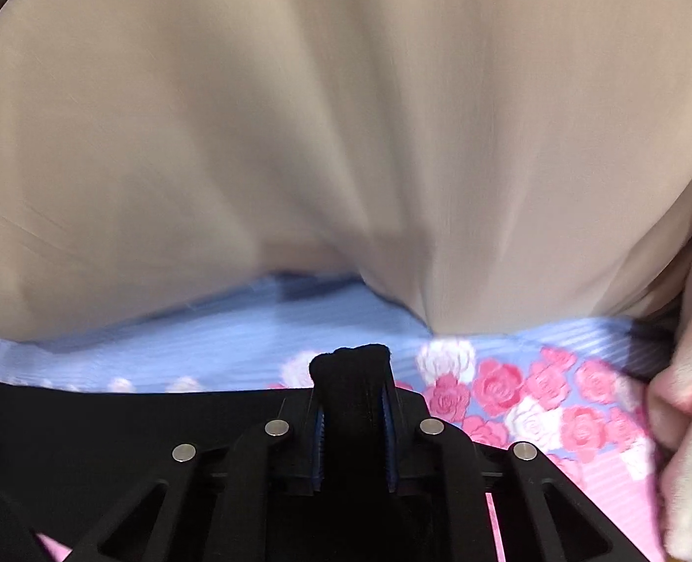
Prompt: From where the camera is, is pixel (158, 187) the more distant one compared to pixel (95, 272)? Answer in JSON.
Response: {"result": false}

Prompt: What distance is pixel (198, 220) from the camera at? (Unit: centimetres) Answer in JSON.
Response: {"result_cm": 17.5}

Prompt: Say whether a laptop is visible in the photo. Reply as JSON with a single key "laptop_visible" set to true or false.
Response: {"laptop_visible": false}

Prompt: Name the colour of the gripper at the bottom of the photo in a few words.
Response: Black, with silvery round fasteners

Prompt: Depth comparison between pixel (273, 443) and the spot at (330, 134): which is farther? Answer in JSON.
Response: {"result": "spot at (330, 134)"}

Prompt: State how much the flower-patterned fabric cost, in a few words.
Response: Can't tell from the photo

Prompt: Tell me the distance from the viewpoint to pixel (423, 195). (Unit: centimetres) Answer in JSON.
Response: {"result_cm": 13.2}

